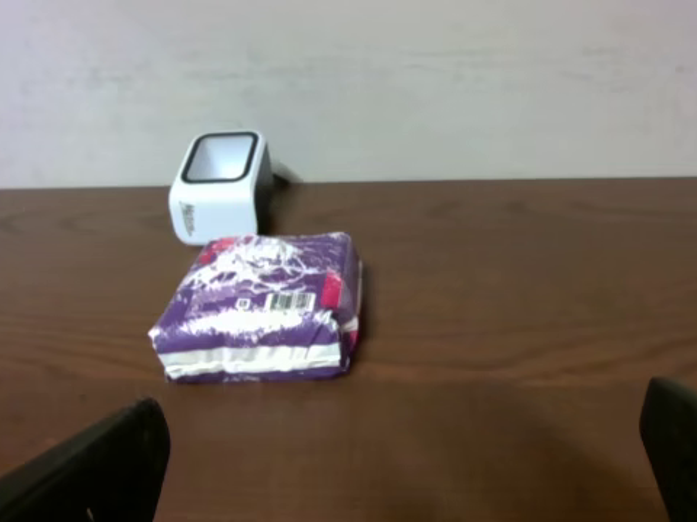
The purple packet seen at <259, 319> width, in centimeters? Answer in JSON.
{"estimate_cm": 13.0}
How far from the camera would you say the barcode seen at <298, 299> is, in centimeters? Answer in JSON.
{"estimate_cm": 31.2}
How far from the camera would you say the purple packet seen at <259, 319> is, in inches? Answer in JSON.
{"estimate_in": 11.9}
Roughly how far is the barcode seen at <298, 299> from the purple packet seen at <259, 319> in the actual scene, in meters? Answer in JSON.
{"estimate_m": 0.028}
